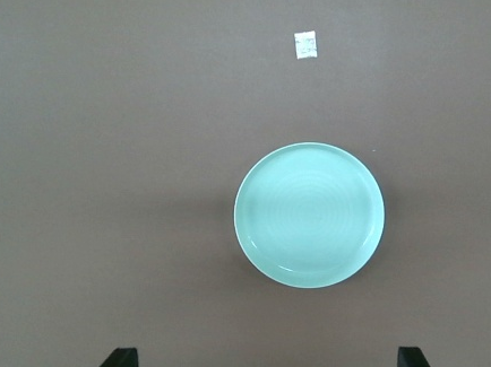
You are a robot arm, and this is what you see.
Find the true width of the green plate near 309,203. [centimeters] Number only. 18.4
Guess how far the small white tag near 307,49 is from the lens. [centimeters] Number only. 51.6
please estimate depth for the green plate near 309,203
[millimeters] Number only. 550
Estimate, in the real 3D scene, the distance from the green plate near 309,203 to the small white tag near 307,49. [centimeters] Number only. 18.7
